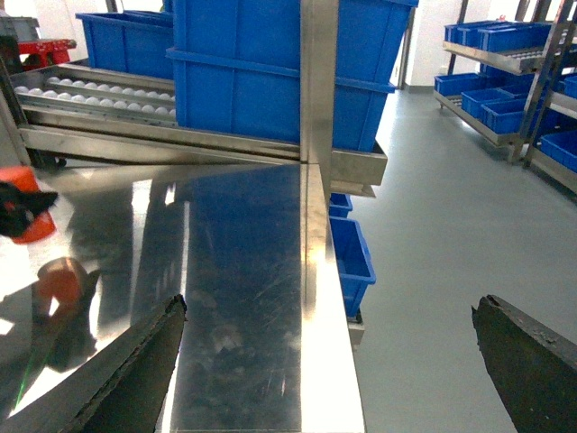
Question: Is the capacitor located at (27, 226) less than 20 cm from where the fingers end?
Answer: No.

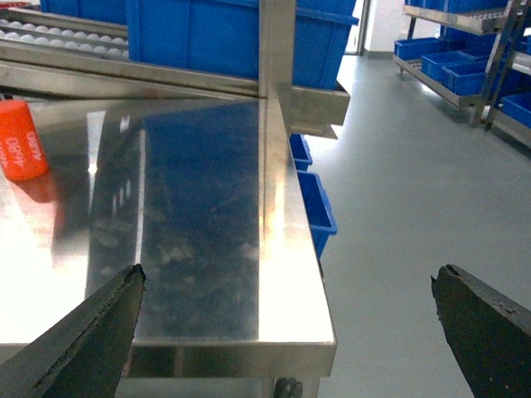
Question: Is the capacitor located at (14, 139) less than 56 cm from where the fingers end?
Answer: Yes.

